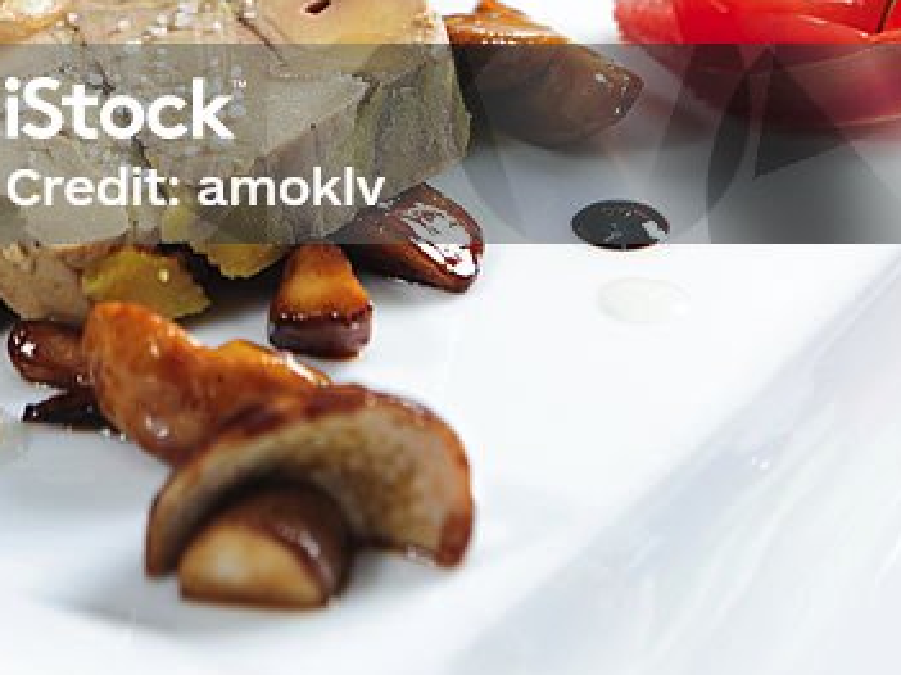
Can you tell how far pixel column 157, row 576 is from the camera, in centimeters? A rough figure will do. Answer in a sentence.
Along the camera's viewing axis, pixel column 157, row 576 is 58cm out.
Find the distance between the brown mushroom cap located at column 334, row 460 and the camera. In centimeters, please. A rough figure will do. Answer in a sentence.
In this image, the depth of the brown mushroom cap located at column 334, row 460 is roughly 58cm.
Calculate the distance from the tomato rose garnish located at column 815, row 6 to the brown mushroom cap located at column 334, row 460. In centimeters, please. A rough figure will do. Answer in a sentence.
Taking depth into account, the tomato rose garnish located at column 815, row 6 and the brown mushroom cap located at column 334, row 460 are 12cm apart.
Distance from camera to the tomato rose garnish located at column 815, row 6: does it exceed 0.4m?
yep
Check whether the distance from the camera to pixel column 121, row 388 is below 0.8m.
yep
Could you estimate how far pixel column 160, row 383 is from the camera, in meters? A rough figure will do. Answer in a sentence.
Measured from the camera, pixel column 160, row 383 is 0.60m away.
